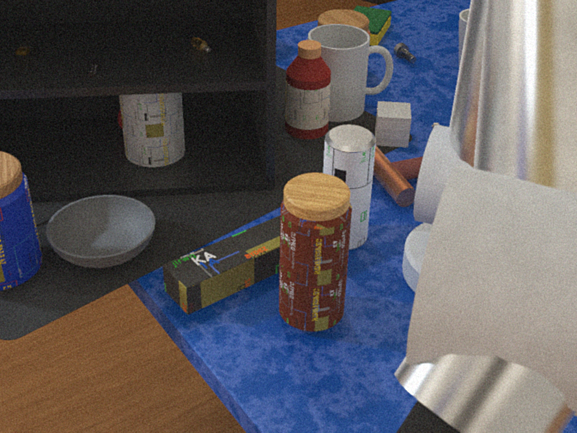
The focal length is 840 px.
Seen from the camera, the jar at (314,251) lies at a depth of 29.9 inches.
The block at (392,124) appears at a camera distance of 43.1 inches.
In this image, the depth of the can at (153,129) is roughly 39.4 inches.
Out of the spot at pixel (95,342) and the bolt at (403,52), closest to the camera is the bolt at (403,52).
